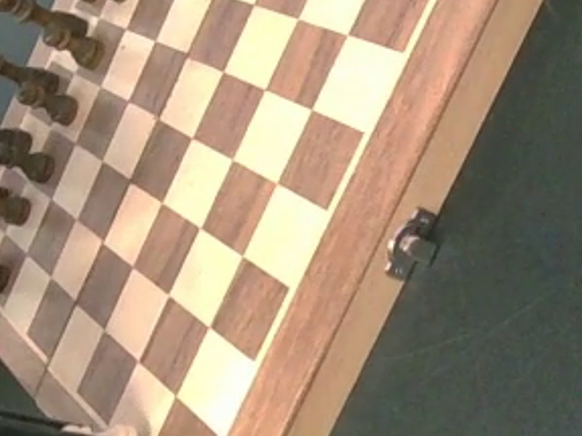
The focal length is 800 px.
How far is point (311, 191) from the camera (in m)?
0.289
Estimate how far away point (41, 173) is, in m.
0.396
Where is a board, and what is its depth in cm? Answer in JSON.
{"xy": [313, 41], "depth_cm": 30.5}
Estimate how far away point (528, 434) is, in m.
0.248
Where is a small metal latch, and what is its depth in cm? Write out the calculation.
Location: (412, 248)
Edge pixels: (412, 215), (412, 270)
Size in the image = 270 - 215 = 55 px
Real size ≈ 2.0 cm
Distance from the camera = focal length × real size / size in the image = 800 × 2.0 / 55 = 29.1 cm
